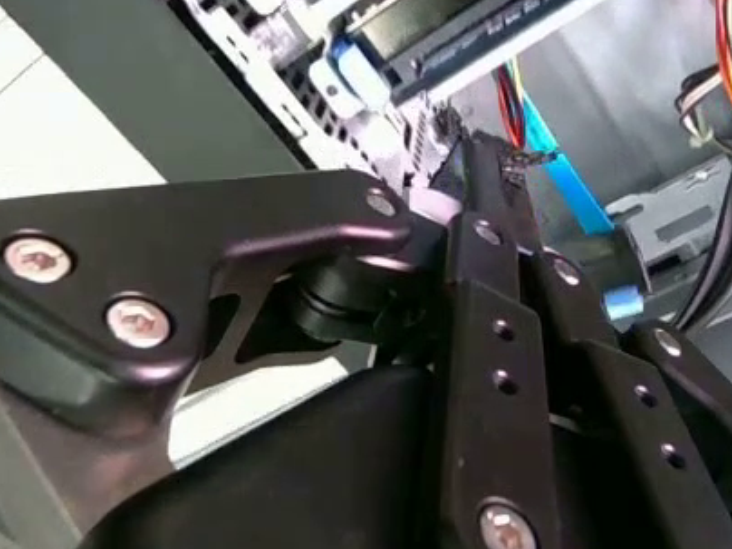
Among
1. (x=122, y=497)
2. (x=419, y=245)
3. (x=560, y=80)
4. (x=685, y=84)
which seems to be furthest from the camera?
(x=560, y=80)

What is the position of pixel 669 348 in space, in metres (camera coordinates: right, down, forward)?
(0.049, 0.012, 0.112)

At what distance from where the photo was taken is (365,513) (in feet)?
0.231

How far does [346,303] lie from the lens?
4.38 inches

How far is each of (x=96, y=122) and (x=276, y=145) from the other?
0.244m

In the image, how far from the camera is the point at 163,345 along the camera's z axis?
7.4cm

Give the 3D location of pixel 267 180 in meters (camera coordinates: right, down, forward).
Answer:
(-0.014, -0.014, 0.105)

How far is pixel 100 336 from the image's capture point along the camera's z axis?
72mm

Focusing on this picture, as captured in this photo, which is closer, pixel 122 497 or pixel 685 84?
pixel 122 497

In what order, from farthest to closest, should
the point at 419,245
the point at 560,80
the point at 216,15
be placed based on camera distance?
the point at 560,80 > the point at 216,15 > the point at 419,245

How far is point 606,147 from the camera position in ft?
1.193

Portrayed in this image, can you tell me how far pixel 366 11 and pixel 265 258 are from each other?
0.380 ft

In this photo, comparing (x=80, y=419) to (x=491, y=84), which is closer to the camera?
(x=80, y=419)

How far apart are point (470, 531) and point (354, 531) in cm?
1.1

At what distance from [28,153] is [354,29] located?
0.959 ft

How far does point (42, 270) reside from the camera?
75 mm

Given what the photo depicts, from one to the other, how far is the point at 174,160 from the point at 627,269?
0.123m

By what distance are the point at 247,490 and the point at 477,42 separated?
0.520 feet

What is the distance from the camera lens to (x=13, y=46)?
1.243ft

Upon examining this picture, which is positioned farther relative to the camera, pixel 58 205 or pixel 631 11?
pixel 631 11

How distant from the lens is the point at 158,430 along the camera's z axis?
7.8 centimetres

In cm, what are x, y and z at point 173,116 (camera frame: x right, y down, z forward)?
(-5.1, -4.2, 19.2)

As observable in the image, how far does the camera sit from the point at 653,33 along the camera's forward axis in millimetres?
329
